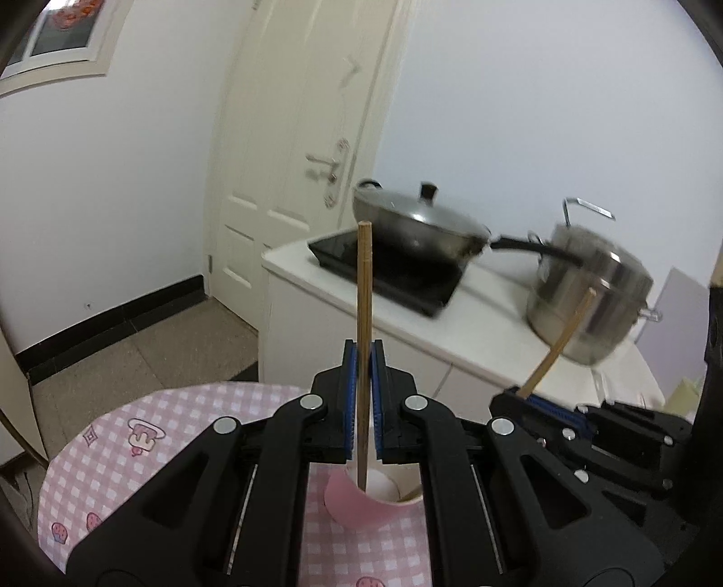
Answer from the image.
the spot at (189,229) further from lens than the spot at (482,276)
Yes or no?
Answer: yes
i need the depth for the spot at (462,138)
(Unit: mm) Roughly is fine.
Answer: 717 millimetres
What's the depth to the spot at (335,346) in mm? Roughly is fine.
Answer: 497 millimetres
